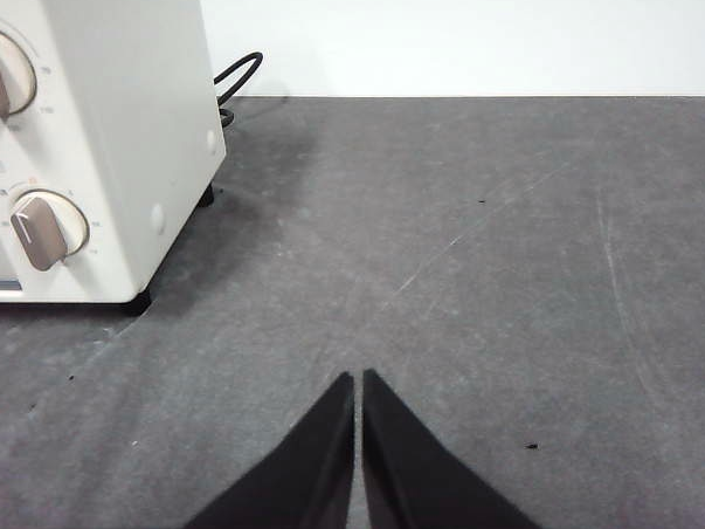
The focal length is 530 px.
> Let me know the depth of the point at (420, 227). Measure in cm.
41.0cm
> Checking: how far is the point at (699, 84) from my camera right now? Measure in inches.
25.5in
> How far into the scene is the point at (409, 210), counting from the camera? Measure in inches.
17.0in
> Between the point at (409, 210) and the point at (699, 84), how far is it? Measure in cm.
47.4cm
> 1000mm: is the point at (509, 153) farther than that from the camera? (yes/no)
no
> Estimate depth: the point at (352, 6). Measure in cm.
62.4cm
